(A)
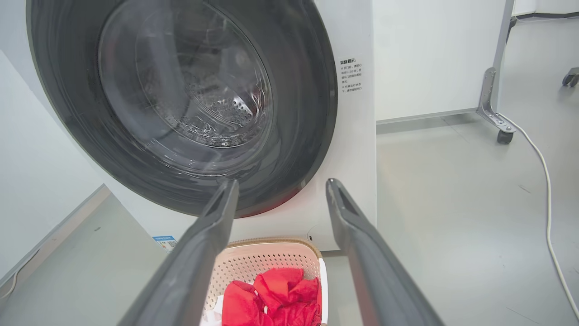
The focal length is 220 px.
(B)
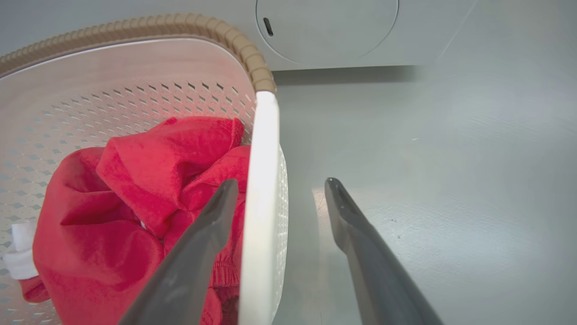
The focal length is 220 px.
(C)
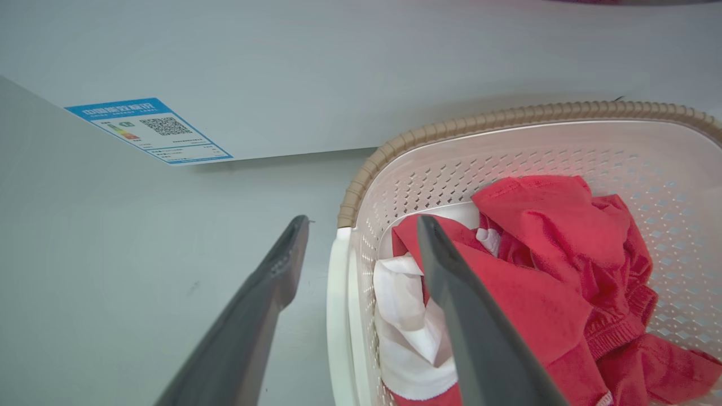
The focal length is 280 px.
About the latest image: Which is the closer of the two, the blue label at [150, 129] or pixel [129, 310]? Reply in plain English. It looks like the blue label at [150, 129] is nearer.
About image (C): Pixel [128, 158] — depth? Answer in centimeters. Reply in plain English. Estimated at 32.9 cm.
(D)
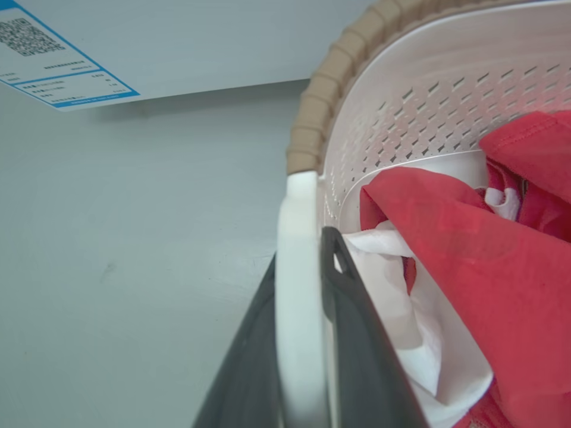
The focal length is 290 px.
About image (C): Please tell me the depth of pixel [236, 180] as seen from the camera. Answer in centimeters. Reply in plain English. That's 32.5 cm.
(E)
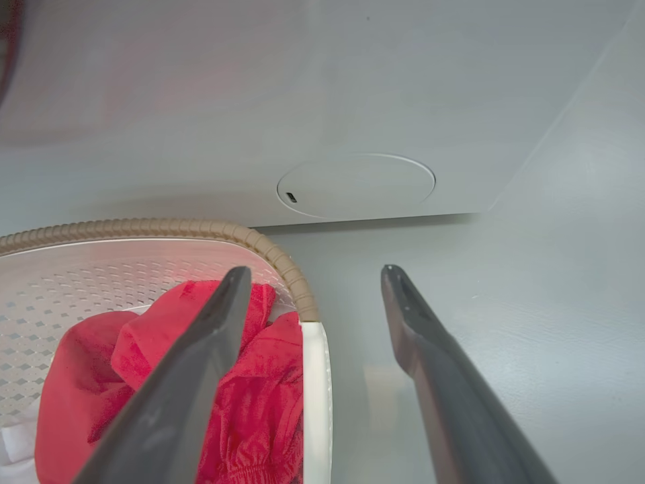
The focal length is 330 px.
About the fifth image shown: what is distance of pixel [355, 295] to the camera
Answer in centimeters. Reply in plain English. 30.2 cm or so.
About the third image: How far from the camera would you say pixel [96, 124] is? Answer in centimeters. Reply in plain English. About 20.3 cm from the camera.
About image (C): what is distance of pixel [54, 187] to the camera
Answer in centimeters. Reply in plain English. The camera is 31.8 cm from pixel [54, 187].
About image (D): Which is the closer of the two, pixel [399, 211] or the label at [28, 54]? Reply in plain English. Pixel [399, 211] sits closer.
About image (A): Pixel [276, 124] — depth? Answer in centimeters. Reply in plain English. I'd estimate 38.2 cm.
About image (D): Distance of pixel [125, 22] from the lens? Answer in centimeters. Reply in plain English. Approximately 15.6 cm.
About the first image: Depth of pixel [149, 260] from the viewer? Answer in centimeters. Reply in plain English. It's 75.7 cm away.
